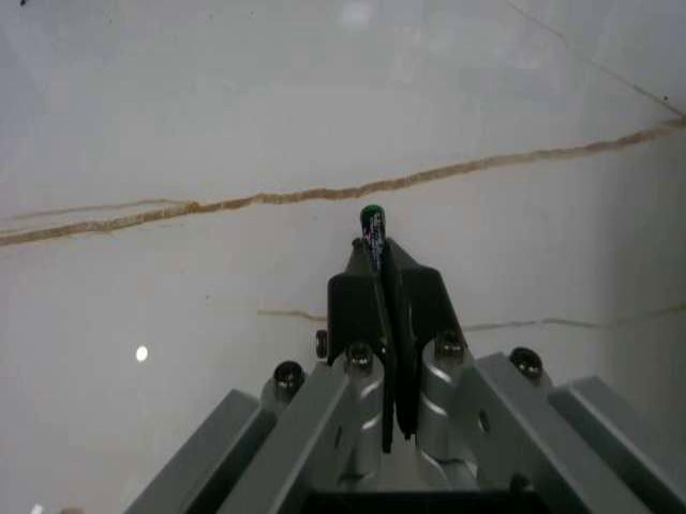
Guess how far point <392, 35> is from the lens.
[A] 9.8 cm [B] 19.2 cm [C] 2.6 cm [D] 5.0 cm
Answer: B
Distance, point <480, 64> to point <548, 53>?
[A] 3.5 cm [B] 15.3 cm [C] 7.3 cm [D] 1.6 cm
Answer: A
Is point <480, 64> at a shallower depth than point <33, 67>?
[A] No [B] Yes
Answer: B
Please compute the straight-line distance between point <664, 87> and point <312, 108>.
[A] 16.1 cm [B] 24.7 cm
Answer: A
Length of the straight line joining point <33, 67> and point <392, 35>?
[A] 59.2 cm [B] 98.3 cm [C] 35.7 cm [D] 21.5 cm
Answer: D
Let me know the depth of point <485, 79>.
[A] 36.2 cm [B] 7.9 cm [C] 77.2 cm [D] 16.9 cm
Answer: D
